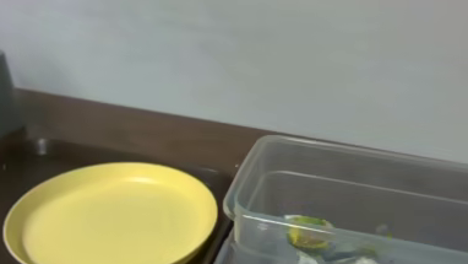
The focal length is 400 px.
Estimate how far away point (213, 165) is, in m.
0.511
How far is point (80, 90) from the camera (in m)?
0.659
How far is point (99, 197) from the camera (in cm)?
41.6
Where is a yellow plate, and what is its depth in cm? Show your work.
Position in the image: (109, 225)
Edges: (4, 226), (213, 226)
Size in pixels = 213 - 4 = 209 px
Actual size ≈ 18.0 cm
Distance = focal length * actual size / size in pixels = 400 * 18.0 / 209 = 34.4 cm
